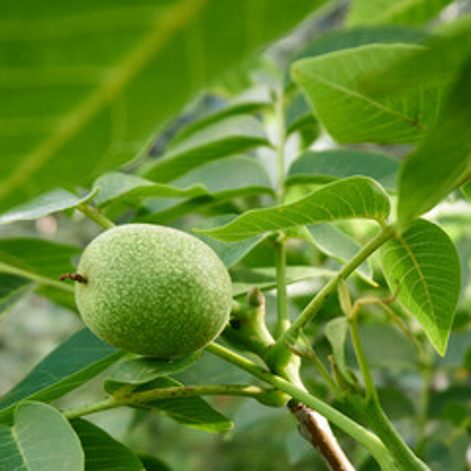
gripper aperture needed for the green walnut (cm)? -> 3.8 centimetres
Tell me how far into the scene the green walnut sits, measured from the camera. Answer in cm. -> 30.9 centimetres
